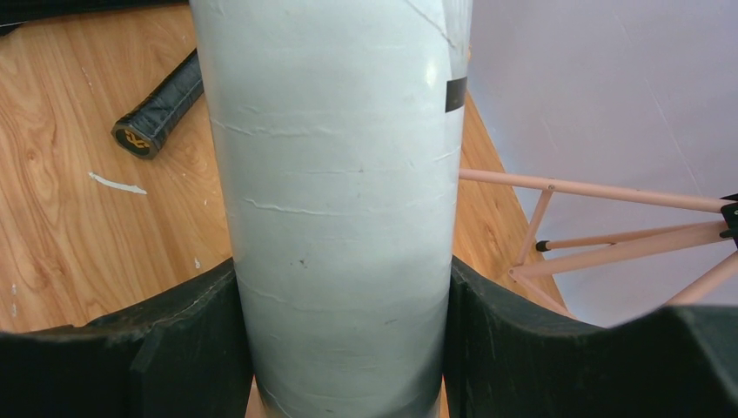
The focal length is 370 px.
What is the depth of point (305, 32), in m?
0.06
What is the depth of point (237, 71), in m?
0.07
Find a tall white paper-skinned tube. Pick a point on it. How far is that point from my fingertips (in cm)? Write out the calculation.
Where the fingertips would meet: pixel (350, 252), depth ≈ 14.9 cm
Tall white paper-skinned tube: pixel (329, 71), depth ≈ 6.4 cm
Ahead = object depth - fingertip depth = 6.4 - 14.9 = -8.5 cm
Right of the fingertips ≈ 0.0 cm
Down from the fingertips ≈ -4.1 cm
Total distance = √(ahead² + right² + down²) = √((-8.5)² + 0.0² + (-4.1)²) = 9.4 cm
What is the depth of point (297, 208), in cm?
7.4
